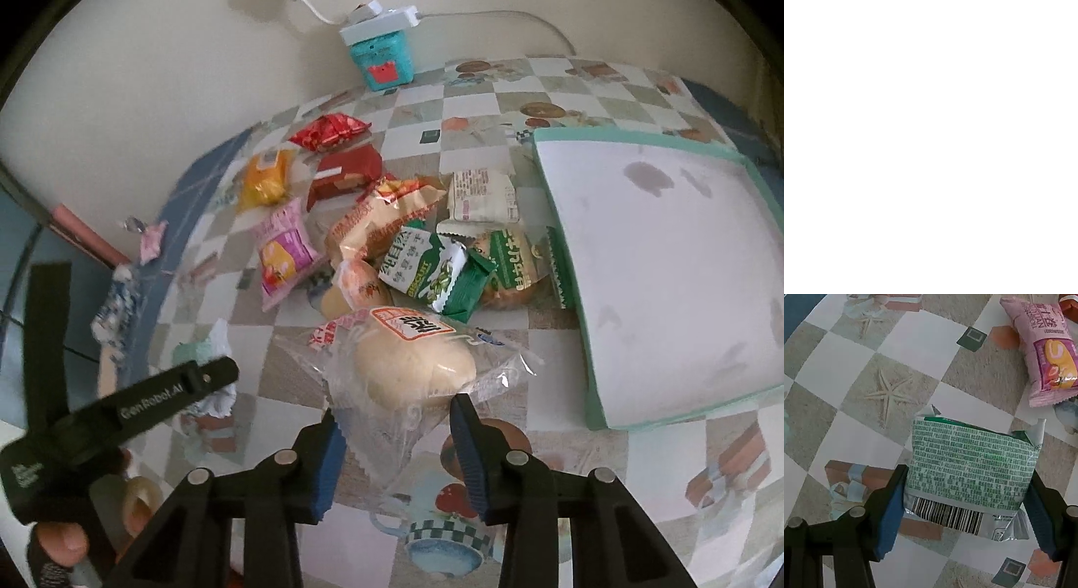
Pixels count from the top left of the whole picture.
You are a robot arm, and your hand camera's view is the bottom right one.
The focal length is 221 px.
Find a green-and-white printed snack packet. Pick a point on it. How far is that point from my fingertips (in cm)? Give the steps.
Where the fingertips would meet: at (962, 469), depth ≈ 13.1 cm
Green-and-white printed snack packet: at (970, 464), depth ≈ 9.5 cm
Forward = object depth - fingertip depth = 9.5 - 13.1 = -3.6 cm
Right of the fingertips ≈ 0.3 cm
Down from the fingertips ≈ -1.2 cm
Total distance = √(forward² + right² + down²) = √((-3.6)² + 0.3² + (-1.2)²) = 3.8 cm
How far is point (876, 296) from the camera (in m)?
0.20
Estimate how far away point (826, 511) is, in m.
0.14
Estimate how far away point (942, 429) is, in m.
0.10
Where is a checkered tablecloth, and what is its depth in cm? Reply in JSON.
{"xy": [900, 316], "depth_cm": 19.2}
